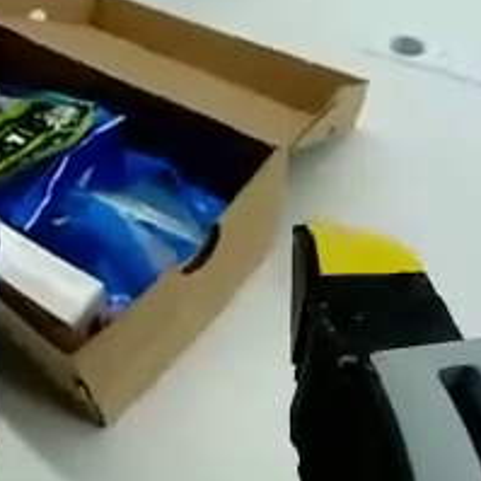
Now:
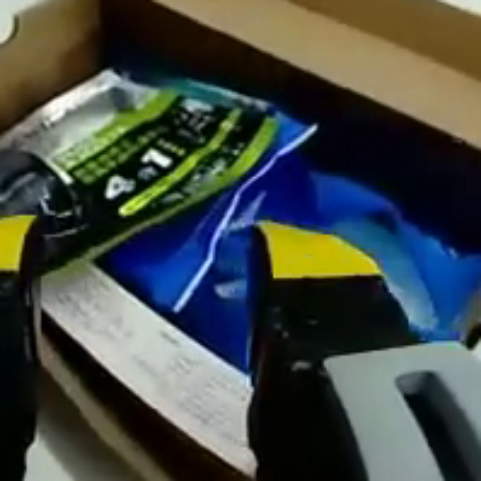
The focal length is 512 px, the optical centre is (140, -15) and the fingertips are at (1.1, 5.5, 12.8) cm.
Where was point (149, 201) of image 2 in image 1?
[8, 164]
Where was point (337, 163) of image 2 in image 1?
[143, 144]
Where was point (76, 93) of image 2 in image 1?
out of view
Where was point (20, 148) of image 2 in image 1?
out of view
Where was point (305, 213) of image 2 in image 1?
[119, 175]
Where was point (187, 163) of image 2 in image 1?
[35, 140]
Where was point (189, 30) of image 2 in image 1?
[44, 56]
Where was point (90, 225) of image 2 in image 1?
out of view
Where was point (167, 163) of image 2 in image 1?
[23, 141]
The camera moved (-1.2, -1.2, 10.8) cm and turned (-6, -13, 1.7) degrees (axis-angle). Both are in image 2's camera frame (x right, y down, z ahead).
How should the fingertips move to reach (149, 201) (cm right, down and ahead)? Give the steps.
In image 1: (8, 164)
Lens distortion: large, but it has little effect on this depth
With the camera's turn undone = (8, 164) rotated by (6, 13, -1.7) degrees = (133, 103)
Shift in y = 103 - 201 = -98 px
Pixels from centre = 103 - (-15) = 118 px
Depth = (focal length * move down - pixels from centre * move ahead) / shift = (512 * (-1.2) - 118 * 10.8) / (-98) = (-614.4 - 1274.4) / (-98) = -1888.8 / (-98) = 19.3 cm
Right of the camera ≈ 0.4 cm
Down from the camera ≈ 8.6 cm
From the fingertips = (right, down, depth) - fingertips = (0.4, 8.6, 19.3) - (1.1, 5.5, 12.8) = (-0.7, 3.1, 6.5) cm
Would closing now pinch that exact spot? no
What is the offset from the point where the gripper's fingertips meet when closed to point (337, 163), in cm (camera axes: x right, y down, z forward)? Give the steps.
In image 1: (143, 144)
Lens distortion: too large to triangulate
Depth by eye ≈ 20.4 cm
Right of the camera ≈ 8.7 cm
Down from the camera ≈ 7.8 cm
From the fingertips = (right, down, depth) - fingertips = (8.7, 7.8, 20.4) - (1.1, 5.5, 12.8) = (7.6, 2.3, 7.6) cm
Would closing now pinch that exact spot? no
